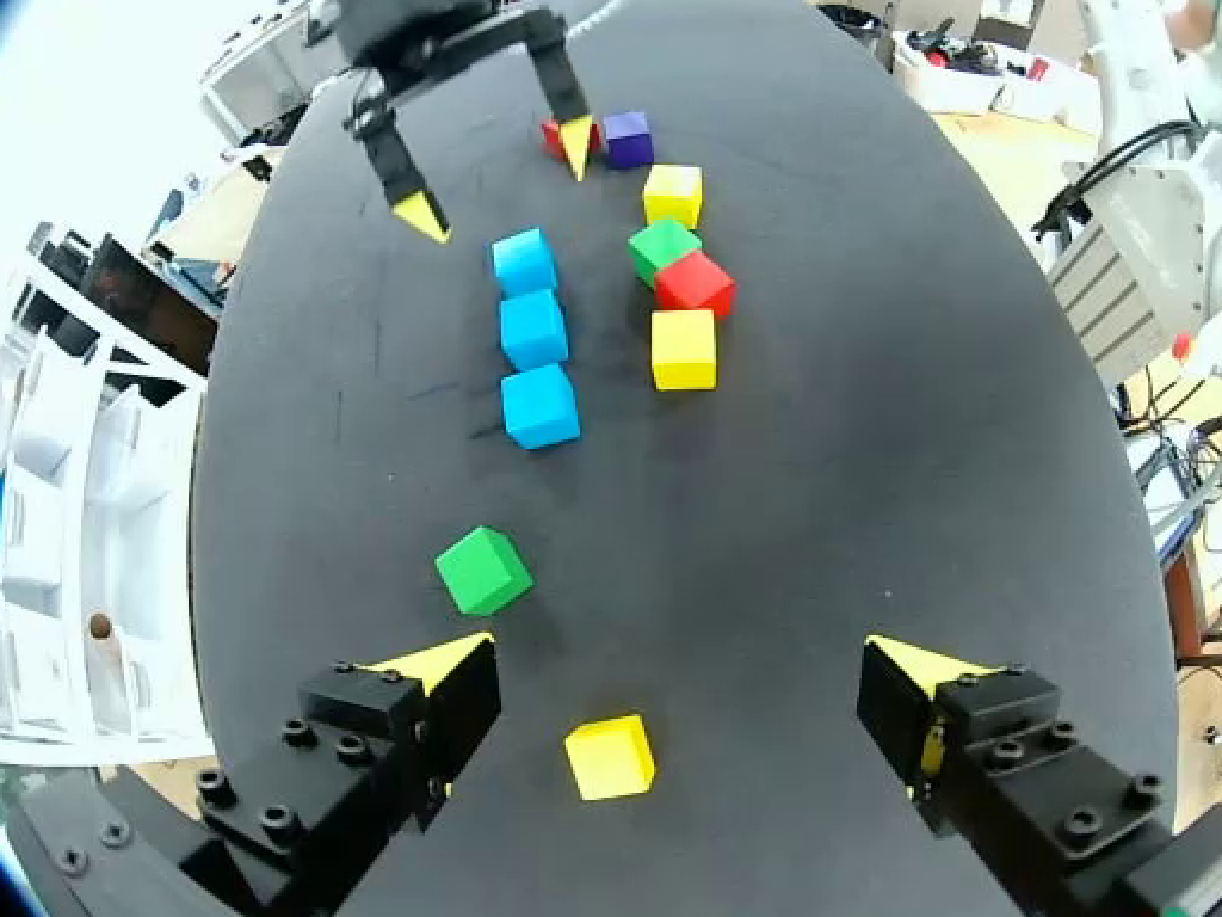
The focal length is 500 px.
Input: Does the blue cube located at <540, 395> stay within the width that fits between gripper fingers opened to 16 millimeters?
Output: no
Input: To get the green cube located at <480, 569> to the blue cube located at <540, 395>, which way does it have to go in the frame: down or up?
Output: up
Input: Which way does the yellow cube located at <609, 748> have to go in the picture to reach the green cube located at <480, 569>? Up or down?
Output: up
